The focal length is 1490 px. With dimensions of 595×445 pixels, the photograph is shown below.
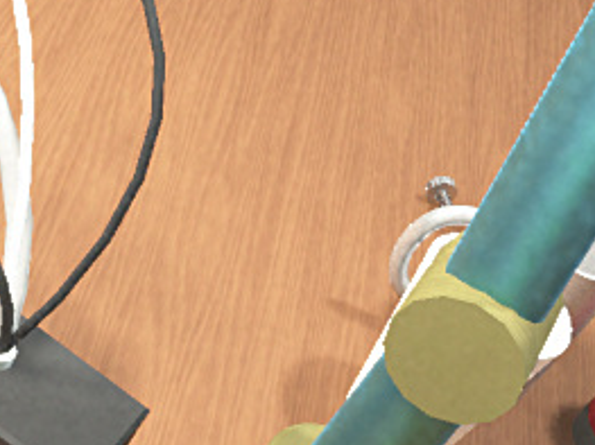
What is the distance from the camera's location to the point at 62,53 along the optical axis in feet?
2.70

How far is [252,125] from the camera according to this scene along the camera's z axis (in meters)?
0.86

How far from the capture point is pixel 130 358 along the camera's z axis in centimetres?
67.6

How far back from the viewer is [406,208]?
34.42 inches

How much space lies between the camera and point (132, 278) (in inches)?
28.17

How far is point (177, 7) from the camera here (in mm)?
914
